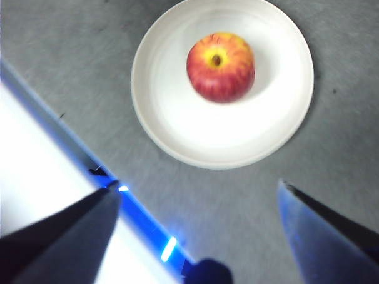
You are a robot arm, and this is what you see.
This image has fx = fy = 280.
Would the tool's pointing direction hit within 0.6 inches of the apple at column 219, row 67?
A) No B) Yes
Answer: A
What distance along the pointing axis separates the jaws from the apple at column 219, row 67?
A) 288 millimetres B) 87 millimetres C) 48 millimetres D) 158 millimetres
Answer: D
